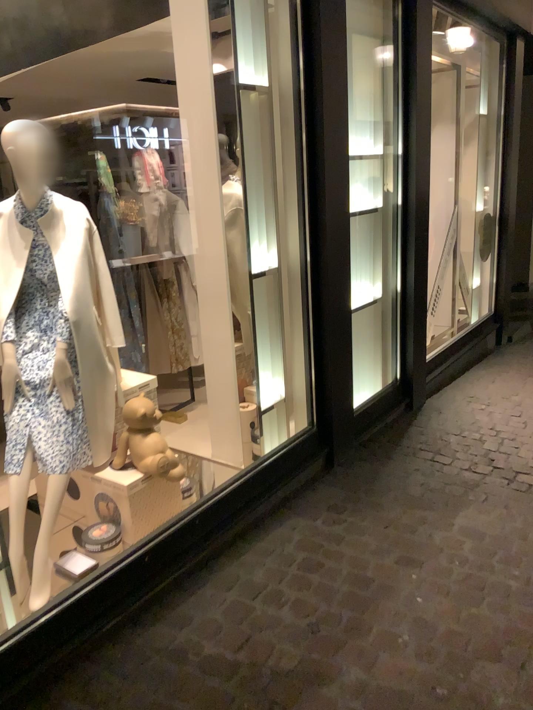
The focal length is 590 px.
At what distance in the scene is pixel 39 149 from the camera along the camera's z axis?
7.65ft

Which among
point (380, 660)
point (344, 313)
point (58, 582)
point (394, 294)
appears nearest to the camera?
point (380, 660)

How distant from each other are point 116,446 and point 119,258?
1.39m

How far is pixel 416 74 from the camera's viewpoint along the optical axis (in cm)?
327

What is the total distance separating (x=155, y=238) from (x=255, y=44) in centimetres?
148

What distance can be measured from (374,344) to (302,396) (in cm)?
80

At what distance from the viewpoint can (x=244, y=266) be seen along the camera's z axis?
11.0 ft

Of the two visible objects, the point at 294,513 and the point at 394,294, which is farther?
the point at 394,294

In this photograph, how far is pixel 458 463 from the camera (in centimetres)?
304

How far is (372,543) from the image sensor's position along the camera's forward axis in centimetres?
234

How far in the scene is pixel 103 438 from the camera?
256 centimetres

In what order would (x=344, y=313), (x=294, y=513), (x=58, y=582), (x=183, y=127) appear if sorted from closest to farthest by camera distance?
(x=58, y=582), (x=294, y=513), (x=344, y=313), (x=183, y=127)

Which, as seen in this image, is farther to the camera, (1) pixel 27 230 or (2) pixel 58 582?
(1) pixel 27 230

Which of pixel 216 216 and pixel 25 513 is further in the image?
pixel 216 216

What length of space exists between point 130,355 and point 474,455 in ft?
6.49

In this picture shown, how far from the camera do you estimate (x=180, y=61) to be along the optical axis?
291 centimetres

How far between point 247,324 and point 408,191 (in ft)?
4.06

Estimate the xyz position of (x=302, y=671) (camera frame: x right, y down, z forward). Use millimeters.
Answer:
(109, 946, 1716)

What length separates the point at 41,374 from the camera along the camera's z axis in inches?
91.3

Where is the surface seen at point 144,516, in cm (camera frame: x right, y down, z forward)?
(-52, 72, 252)

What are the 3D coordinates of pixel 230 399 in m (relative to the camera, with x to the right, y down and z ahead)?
(-0.20, 0.30, 3.36)

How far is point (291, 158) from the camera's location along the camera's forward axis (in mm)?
2652

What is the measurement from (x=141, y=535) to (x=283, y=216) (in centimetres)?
157
